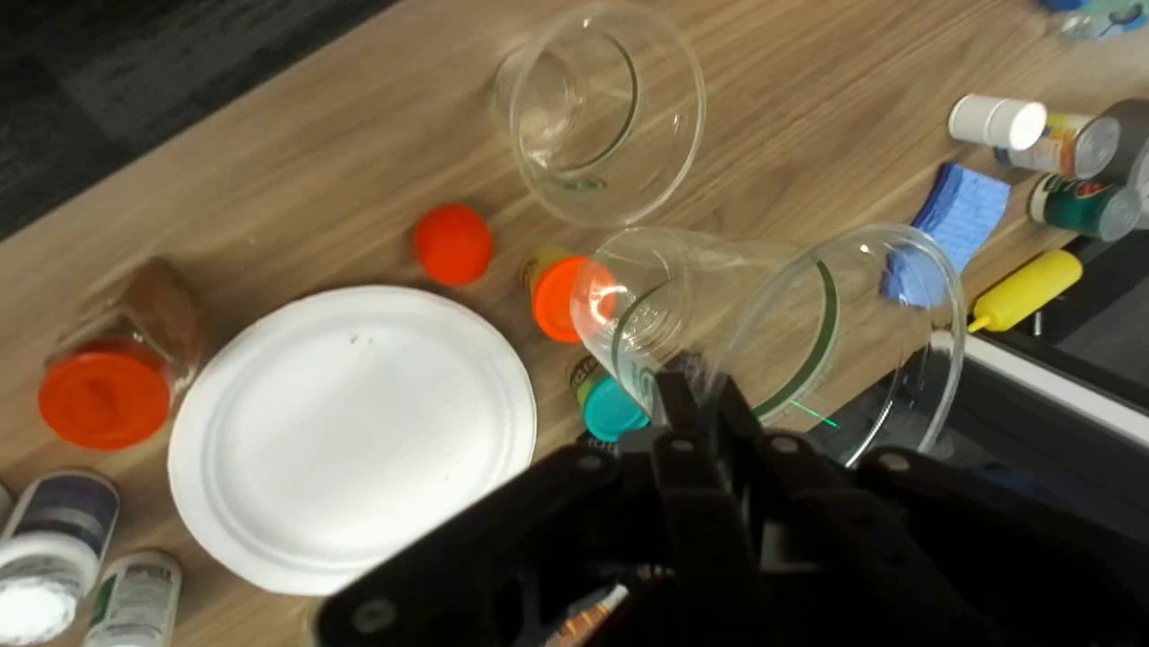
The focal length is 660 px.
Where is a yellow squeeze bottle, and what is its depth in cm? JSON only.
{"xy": [1029, 290], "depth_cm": 59.8}
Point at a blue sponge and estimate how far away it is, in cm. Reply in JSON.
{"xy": [961, 212], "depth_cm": 52.3}
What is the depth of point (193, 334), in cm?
31.9
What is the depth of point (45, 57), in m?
1.13
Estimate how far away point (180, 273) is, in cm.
35.1
